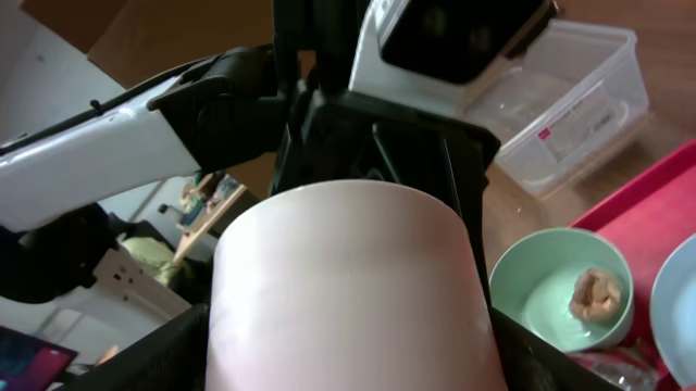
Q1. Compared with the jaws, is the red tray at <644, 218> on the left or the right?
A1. right

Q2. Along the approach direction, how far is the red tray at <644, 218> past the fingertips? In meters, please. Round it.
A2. ~0.22 meters

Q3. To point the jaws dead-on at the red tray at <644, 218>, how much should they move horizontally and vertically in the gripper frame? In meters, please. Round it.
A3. 0.28 meters right, 0.09 meters down

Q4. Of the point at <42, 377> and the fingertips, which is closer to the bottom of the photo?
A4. the point at <42, 377>

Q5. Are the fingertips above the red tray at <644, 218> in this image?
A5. no

